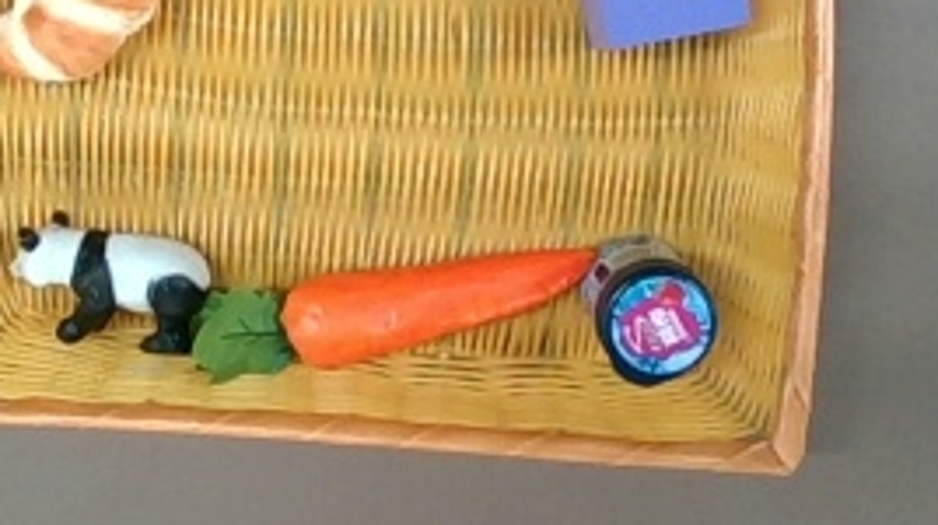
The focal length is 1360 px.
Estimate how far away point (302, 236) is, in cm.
63.3
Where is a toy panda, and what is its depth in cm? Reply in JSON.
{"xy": [124, 274], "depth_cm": 61.0}
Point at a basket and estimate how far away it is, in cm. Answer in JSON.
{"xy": [365, 82], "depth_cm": 62.7}
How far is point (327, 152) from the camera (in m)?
0.630
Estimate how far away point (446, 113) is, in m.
0.627
